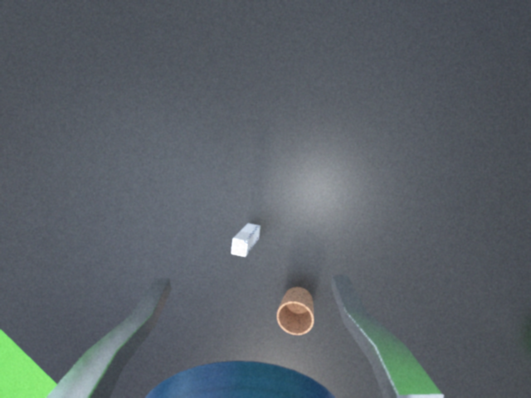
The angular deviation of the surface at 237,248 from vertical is 90 degrees.
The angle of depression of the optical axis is 73 degrees.
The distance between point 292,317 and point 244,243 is 5.2 inches.
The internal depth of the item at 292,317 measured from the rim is 1.4 inches.
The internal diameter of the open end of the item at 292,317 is 1.5 inches.
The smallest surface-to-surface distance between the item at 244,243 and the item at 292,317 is 2.9 inches.
